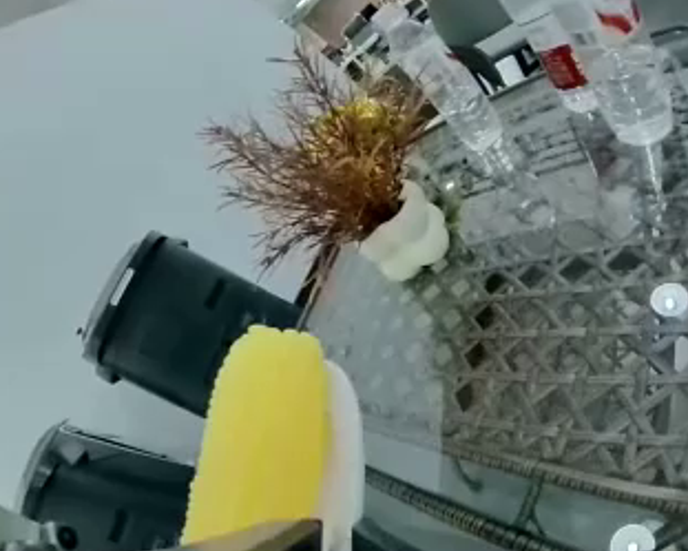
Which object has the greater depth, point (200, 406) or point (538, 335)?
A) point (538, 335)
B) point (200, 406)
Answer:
B)
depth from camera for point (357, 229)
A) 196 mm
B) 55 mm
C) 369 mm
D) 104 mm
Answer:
C)
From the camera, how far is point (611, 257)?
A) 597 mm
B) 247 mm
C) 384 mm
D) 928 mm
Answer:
B)
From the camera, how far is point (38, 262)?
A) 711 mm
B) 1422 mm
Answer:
B)
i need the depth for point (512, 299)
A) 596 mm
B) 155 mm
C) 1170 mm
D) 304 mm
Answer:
D)
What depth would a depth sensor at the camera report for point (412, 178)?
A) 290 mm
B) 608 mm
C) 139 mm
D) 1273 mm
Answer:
B)
